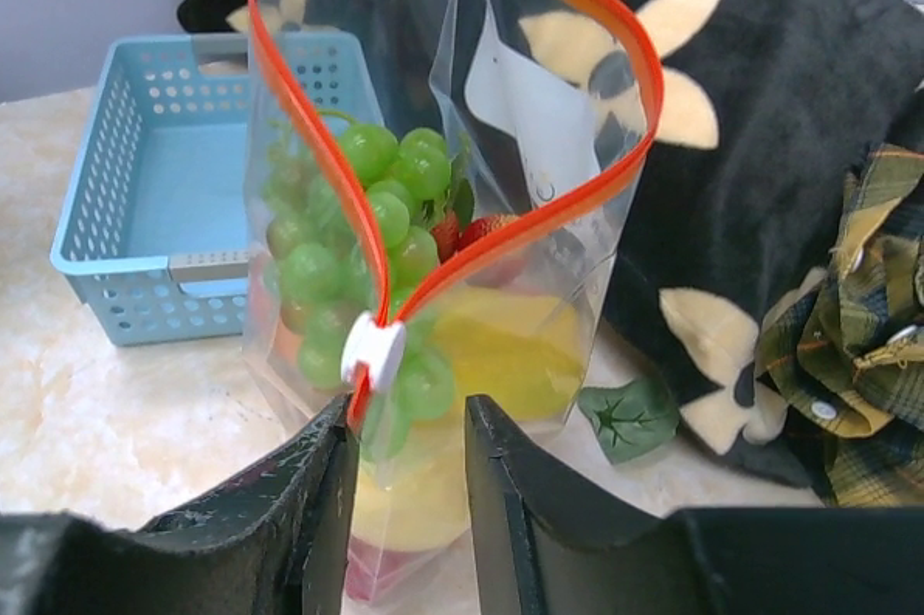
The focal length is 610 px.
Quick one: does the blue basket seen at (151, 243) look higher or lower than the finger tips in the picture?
Higher
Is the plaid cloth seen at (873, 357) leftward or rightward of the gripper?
Right
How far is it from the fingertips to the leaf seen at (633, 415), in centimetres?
28 cm
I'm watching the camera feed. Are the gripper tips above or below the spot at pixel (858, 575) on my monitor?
Above
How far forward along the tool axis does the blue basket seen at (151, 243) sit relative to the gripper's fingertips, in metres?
0.27 m
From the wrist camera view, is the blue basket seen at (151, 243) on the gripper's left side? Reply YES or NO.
YES
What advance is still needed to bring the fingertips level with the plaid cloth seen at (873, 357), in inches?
3 in
